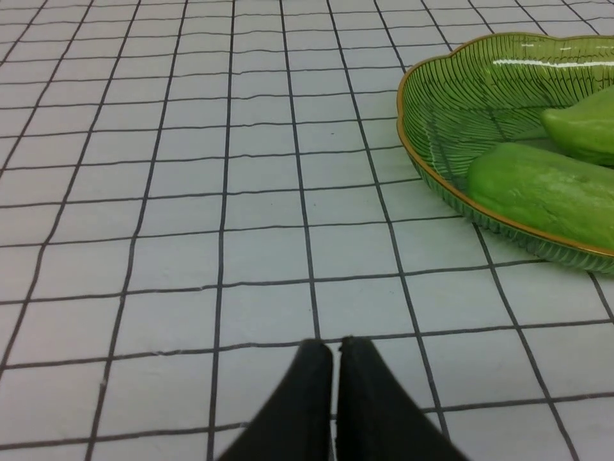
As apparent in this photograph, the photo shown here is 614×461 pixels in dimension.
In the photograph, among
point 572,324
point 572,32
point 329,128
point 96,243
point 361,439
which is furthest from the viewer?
point 572,32

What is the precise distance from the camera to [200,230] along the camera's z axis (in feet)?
1.105

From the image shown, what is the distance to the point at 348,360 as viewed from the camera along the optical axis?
0.104m

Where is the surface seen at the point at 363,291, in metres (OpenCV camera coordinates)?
(0.030, 0.032, 0.300)

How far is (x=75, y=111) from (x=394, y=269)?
10.78 inches

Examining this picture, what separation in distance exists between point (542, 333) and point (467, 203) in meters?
0.074

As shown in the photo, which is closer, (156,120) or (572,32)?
(156,120)

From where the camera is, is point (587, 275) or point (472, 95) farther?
point (472, 95)

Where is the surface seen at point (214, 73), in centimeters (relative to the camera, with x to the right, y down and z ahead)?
(-7.6, -12.8, 48.0)

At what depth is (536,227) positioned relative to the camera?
0.972 ft

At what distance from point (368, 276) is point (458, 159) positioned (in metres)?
0.125

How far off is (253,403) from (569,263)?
170 mm

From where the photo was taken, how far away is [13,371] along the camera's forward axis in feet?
0.872

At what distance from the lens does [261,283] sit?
304 mm

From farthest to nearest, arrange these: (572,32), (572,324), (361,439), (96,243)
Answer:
(572,32) > (96,243) > (572,324) > (361,439)

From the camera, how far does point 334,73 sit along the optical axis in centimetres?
48.0

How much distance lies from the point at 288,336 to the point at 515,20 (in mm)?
439

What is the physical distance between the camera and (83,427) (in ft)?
0.803

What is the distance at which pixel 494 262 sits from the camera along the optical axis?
1.031ft

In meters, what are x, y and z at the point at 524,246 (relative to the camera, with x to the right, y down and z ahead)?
(0.113, 0.008, 0.297)

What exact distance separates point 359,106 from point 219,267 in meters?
0.193

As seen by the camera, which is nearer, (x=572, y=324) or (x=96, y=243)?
(x=572, y=324)

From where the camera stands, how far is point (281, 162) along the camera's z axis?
0.388 metres
